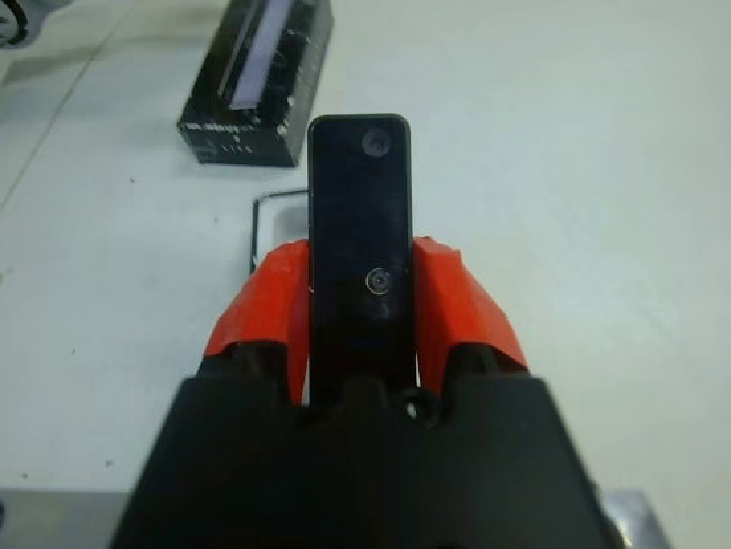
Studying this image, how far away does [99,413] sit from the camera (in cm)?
15.3

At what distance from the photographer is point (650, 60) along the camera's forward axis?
213 millimetres

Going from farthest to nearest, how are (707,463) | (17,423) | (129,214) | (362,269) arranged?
(129,214) > (17,423) > (707,463) > (362,269)

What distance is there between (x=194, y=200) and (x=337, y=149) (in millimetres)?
115

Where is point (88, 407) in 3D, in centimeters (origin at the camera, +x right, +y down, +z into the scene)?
(-11.1, 5.3, 15.4)

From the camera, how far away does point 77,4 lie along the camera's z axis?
0.28 metres

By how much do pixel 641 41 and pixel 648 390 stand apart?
0.630 ft

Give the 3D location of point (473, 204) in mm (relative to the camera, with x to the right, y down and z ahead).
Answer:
(49, -32, 182)

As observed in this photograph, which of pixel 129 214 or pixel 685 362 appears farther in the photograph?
pixel 129 214

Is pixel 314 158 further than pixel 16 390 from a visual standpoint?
No

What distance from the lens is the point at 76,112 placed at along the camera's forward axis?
0.23 m

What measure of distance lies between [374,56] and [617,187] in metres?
0.15

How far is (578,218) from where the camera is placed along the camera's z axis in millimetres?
175

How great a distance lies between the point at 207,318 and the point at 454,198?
0.12m

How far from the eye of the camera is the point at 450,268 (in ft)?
0.31

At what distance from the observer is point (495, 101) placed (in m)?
0.21

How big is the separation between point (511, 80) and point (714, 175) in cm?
10.4

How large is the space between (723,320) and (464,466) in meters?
0.16

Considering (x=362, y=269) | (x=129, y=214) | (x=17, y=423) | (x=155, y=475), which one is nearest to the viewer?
(x=155, y=475)

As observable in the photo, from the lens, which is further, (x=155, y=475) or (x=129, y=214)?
(x=129, y=214)

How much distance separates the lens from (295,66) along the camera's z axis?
0.19 meters

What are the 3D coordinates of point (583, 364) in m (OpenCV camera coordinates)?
(0.082, 0.034, 0.148)

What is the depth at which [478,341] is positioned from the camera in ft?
0.24
